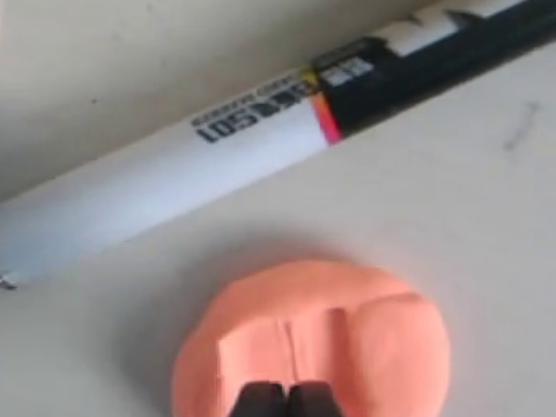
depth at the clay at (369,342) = 14.1 cm
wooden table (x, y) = No wooden table visible
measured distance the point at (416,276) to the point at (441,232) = 1.0 cm
